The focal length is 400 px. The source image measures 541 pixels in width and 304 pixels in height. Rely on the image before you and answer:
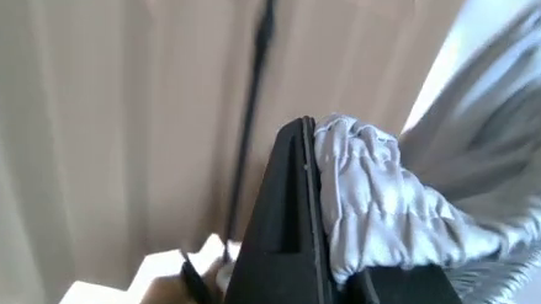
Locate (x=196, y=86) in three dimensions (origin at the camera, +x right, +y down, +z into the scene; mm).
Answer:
(-159, -142, 882)

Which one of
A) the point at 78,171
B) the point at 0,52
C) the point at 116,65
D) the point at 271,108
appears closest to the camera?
the point at 0,52

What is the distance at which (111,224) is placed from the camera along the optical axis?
93.4cm

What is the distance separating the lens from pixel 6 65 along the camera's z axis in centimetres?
64.9

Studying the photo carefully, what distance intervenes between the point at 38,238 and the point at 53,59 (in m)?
0.392

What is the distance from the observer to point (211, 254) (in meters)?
1.245

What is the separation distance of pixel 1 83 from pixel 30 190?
229 millimetres

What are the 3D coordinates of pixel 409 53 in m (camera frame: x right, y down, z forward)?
(0.419, -0.298, 1.197)

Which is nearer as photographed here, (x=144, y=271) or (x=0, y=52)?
(x=0, y=52)

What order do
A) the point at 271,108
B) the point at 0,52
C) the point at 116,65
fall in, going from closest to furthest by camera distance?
the point at 0,52 → the point at 116,65 → the point at 271,108

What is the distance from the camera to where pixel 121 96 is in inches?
30.18

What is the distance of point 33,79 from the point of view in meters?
0.696

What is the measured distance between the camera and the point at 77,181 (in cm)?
85.1

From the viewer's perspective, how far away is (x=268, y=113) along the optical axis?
3.329ft

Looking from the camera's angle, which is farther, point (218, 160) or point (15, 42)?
point (218, 160)

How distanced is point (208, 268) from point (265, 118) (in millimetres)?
512

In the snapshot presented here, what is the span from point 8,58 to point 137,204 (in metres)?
0.431

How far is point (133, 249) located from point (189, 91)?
1.451 ft

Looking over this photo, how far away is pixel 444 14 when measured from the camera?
1.164m

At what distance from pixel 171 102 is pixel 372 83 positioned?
1.993 feet

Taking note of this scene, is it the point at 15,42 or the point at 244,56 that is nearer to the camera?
the point at 15,42

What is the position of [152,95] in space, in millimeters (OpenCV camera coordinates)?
(-245, -118, 848)

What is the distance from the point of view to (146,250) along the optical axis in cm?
111.4
